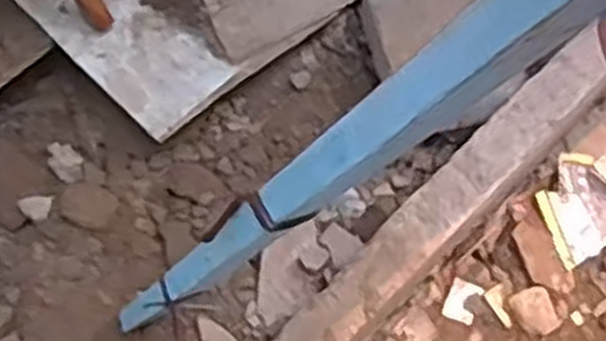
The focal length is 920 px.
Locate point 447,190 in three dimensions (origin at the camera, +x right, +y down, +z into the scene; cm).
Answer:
(20.9, 2.9, 132.6)

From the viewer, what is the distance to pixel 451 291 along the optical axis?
5.073ft

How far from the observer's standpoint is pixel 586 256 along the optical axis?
1576 mm

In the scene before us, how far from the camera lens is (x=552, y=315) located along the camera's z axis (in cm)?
155.7

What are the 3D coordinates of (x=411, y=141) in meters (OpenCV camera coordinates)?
(0.172, -0.046, 1.457)

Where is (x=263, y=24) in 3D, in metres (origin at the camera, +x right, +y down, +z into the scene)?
(-0.061, -0.230, 1.484)

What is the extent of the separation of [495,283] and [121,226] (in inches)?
24.92

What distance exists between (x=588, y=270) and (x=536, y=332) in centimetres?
14.5

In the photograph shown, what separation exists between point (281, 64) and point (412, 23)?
22.1cm

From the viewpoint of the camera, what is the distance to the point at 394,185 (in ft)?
4.705

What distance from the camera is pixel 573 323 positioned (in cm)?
155.6

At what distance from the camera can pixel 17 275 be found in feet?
4.529

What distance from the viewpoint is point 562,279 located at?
1578 millimetres

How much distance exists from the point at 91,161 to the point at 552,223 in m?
0.787

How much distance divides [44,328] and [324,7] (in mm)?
660

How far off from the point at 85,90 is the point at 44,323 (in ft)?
1.204

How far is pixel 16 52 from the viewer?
1.438 meters

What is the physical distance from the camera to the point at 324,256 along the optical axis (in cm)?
137.9
